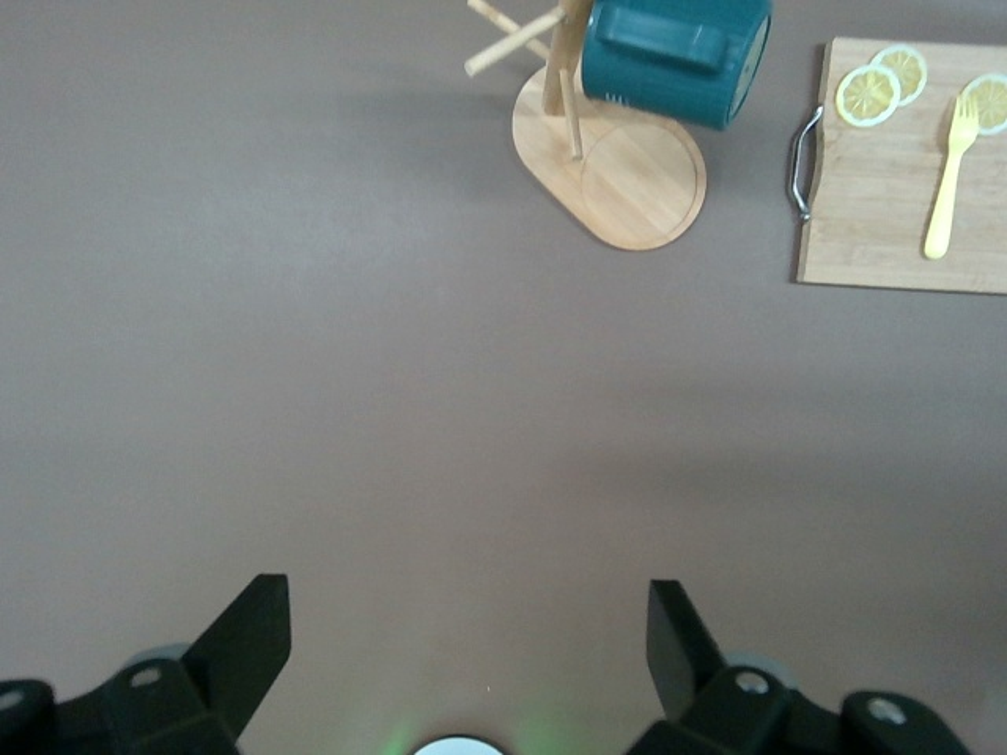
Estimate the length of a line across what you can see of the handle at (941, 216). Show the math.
Actual size ≈ 10.5 cm
Edges: (933, 258), (954, 153)
Size in the image = √((954 - 933)² + (258 - 153)²) = 107 px
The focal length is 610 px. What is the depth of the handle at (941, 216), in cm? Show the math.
Distance = focal length · actual size / size in the image = 610 · 10.5 / 107 = 59.9 cm
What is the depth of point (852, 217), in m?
0.625
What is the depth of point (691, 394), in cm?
66.5
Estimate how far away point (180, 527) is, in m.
0.689
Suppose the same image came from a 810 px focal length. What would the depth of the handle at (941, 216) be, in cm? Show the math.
Distance = focal length · actual size / size in the image = 810 · 10.5 / 107 = 79.5 cm
